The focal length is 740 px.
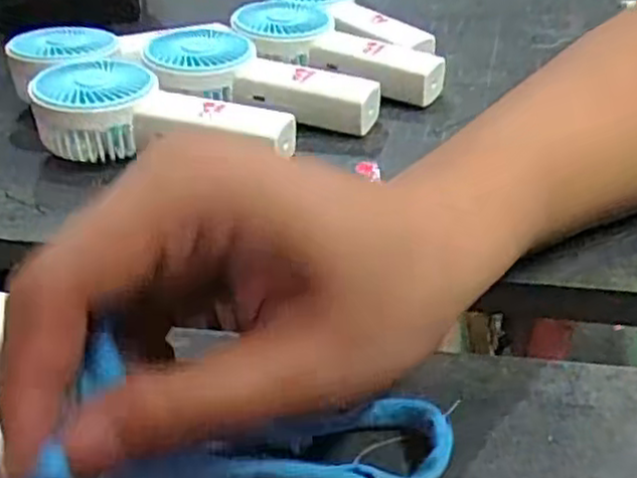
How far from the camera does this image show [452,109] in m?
0.44

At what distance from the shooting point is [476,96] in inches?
17.78

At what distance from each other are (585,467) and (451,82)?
0.994 feet

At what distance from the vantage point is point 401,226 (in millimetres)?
203

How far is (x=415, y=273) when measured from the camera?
0.20m

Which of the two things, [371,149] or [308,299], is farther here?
[371,149]

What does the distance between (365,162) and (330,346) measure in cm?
21.0

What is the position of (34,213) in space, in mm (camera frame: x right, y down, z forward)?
(-136, -12, 368)

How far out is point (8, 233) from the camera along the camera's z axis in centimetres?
35.8

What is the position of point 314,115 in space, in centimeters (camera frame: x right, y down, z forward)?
(-0.1, -6.9, 41.7)

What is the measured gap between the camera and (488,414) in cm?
23.8

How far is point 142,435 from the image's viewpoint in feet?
0.58

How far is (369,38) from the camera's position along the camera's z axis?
1.519 feet

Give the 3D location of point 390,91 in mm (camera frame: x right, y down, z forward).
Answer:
(44, -88, 442)

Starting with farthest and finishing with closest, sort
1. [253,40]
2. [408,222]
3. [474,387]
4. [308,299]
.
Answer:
[253,40] > [474,387] > [408,222] > [308,299]

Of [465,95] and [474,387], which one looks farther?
[465,95]

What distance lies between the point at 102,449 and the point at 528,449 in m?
0.13

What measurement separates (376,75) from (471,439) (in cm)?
25.9

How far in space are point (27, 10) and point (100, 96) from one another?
0.25 m

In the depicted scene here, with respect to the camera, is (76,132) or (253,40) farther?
(253,40)

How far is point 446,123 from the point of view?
16.40 inches

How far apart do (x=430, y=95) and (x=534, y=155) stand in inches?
7.53

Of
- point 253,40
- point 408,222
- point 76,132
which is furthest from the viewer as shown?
point 253,40
